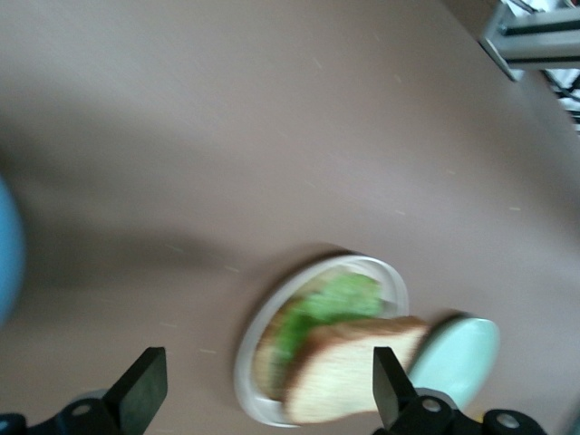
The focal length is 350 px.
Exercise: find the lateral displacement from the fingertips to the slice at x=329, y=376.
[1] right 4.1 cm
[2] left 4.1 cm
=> [1]
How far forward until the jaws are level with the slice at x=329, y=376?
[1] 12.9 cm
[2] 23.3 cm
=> [1]
